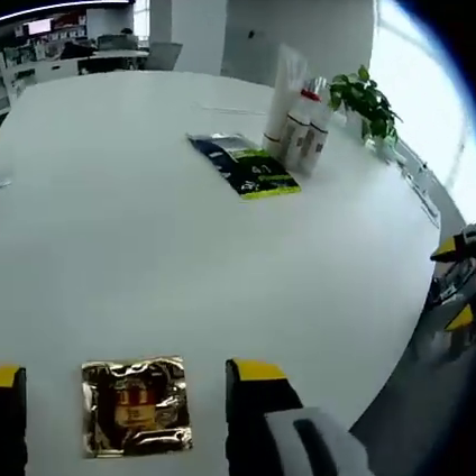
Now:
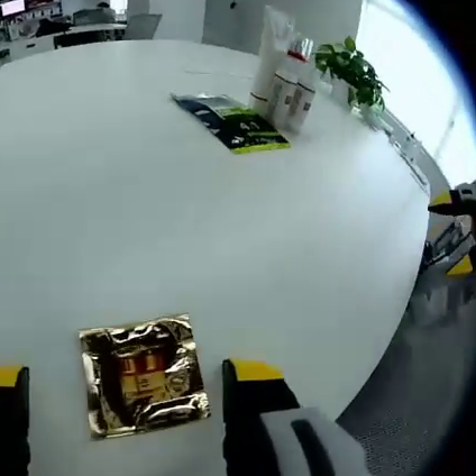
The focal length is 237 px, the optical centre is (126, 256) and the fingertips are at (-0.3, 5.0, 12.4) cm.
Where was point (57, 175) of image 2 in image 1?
[74, 211]
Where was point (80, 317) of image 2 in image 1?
[83, 349]
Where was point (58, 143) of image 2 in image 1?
[77, 177]
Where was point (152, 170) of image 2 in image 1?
[163, 213]
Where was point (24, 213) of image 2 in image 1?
[40, 246]
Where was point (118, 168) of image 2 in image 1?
[131, 209]
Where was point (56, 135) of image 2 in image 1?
[76, 169]
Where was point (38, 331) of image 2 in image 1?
[43, 358]
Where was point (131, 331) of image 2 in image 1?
[129, 367]
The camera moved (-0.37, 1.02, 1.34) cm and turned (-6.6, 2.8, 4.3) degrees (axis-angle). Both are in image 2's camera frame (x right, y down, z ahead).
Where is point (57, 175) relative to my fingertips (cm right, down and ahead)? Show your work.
Match in image 1: (74, 211)
Lens distortion: too large to triangulate
Estimated depth ≈ 19.9 cm
Right of the camera ≈ -6.2 cm
Down from the camera ≈ -7.3 cm
Offset = (right, down, depth) - fingertips = (-6.2, -7.3, 19.9) - (-0.3, 5.0, 12.4) = (-5.9, -12.3, 7.5) cm
Between the fingers? no
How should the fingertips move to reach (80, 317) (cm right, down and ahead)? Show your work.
Match in image 1: (83, 349)
Lens distortion: small
With the camera's turn undone = (83, 349) rotated by (6.6, -2.8, -4.3) degrees = (79, 323)
Shift in y = 323 - 317 = 6 px, too small to triangulate
Estimated depth ≈ 13.6 cm
Right of the camera = (x - centre x) · depth / focal length = (80 - 126) · 13.6 / 237 = -2.6 cm
Down from the camera = (y - centre y) · depth / focal length = (317 - 256) · 13.6 / 237 = 3.5 cm
Offset = (right, down, depth) - fingertips = (-2.6, 3.5, 13.6) - (-0.3, 5.0, 12.4) = (-2.3, -1.5, 1.2) cm
Between the fingers? maybe
